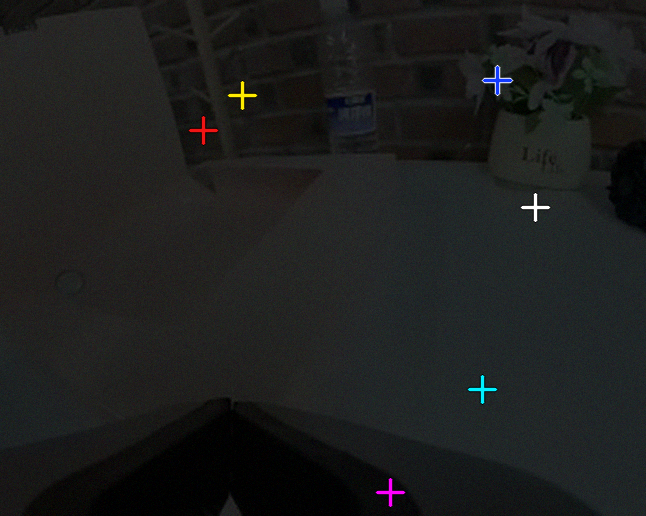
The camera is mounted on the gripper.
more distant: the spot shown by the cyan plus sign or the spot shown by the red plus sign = the spot shown by the red plus sign
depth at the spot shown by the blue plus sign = 31.3 centimeters
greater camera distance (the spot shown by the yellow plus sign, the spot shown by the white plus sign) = the spot shown by the yellow plus sign
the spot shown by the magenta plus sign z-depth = 6.3 centimeters
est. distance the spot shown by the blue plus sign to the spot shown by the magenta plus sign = 37.7 centimeters
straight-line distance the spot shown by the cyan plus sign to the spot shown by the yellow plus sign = 52.2 centimeters
